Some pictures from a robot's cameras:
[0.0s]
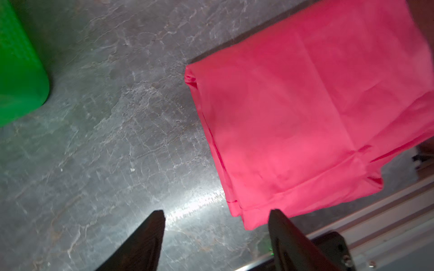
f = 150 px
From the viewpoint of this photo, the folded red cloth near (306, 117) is 17.5 centimeters away.
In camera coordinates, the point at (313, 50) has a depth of 17.0 centimeters.
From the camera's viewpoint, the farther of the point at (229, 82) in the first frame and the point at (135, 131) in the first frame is the point at (135, 131) in the first frame.
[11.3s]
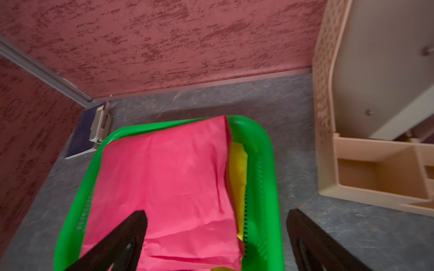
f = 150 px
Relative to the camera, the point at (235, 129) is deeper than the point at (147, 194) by 4.7 centimeters.
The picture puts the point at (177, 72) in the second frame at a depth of 49.1 centimeters.
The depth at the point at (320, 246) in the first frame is 21.8 centimeters.
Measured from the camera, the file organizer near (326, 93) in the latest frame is 25.2 centimeters away.
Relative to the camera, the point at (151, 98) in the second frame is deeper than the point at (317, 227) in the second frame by 46.1 centimeters.
